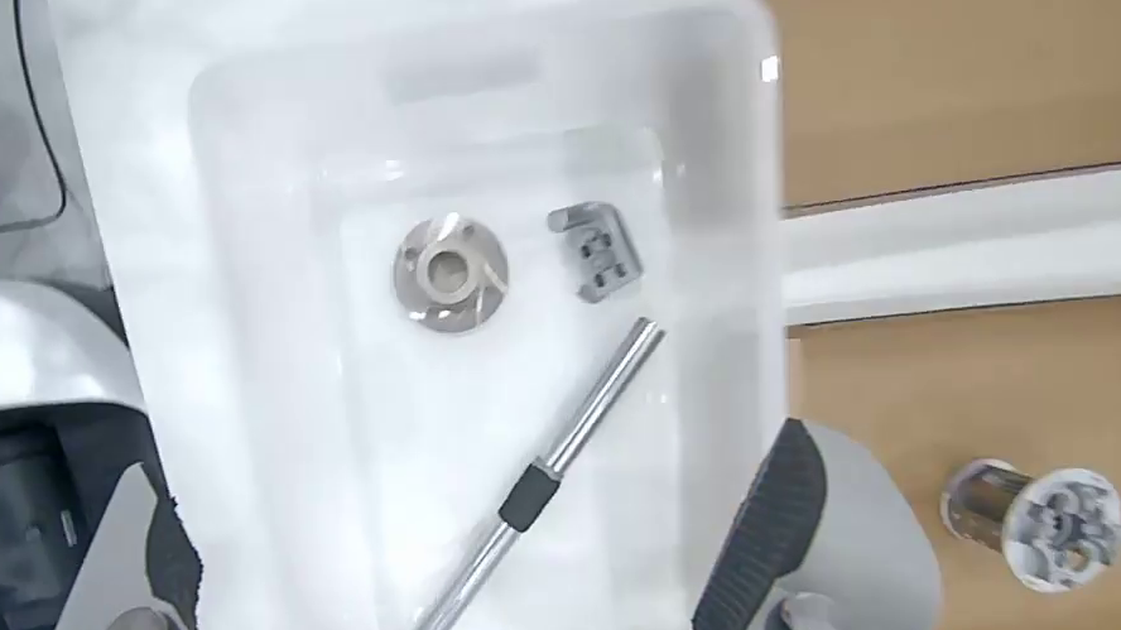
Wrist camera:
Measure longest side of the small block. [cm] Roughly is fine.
5 centimetres.

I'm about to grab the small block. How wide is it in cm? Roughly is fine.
3 centimetres.

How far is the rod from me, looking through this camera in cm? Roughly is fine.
31 centimetres.

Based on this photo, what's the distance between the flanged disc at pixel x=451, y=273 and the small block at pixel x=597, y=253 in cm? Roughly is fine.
7 centimetres.

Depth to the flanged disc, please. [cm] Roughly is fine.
30 centimetres.

